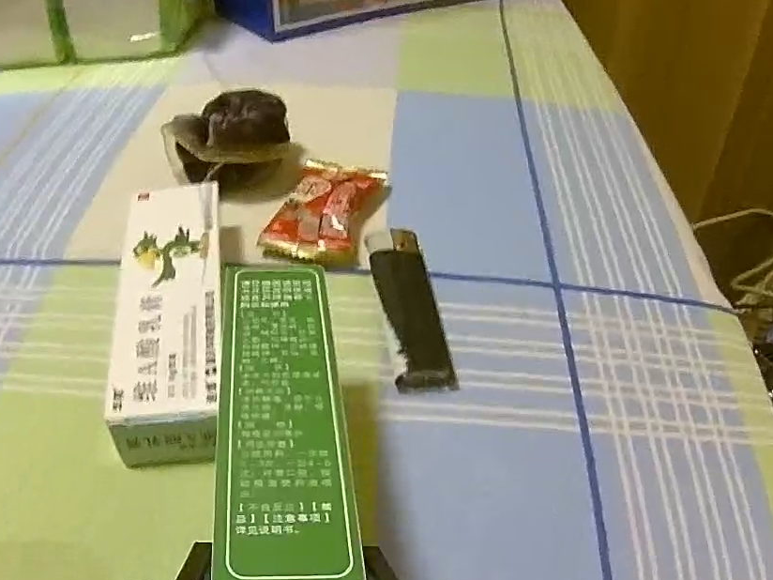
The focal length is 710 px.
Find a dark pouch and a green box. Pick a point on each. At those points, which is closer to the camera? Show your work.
Dark pouch: pixel (237, 135), depth ≈ 31.9 cm
Green box: pixel (284, 459), depth ≈ 13.6 cm
Comparison: 13.6 < 31.9
Closer: green box
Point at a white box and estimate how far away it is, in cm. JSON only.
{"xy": [167, 346], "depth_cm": 24.3}
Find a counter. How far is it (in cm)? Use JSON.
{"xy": [617, 421], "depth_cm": 24.7}
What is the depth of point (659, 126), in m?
0.682
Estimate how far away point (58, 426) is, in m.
0.257
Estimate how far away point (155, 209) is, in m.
0.294
